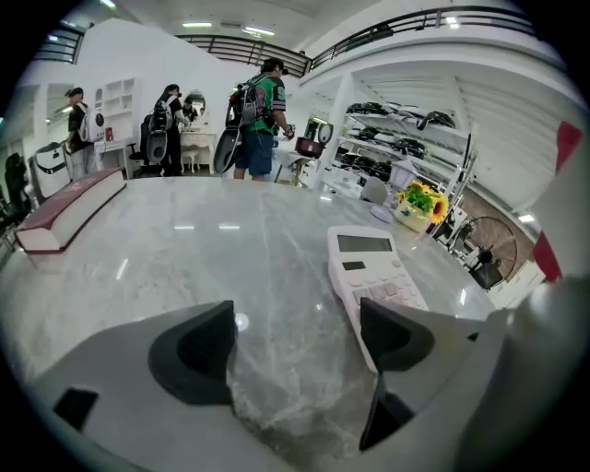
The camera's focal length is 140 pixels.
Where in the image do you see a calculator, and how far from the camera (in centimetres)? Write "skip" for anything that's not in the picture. (374,276), 13.8 cm
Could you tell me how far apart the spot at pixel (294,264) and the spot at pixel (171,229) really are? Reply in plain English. The actual distance between the spot at pixel (294,264) and the spot at pixel (171,229) is close to 16.4 cm.
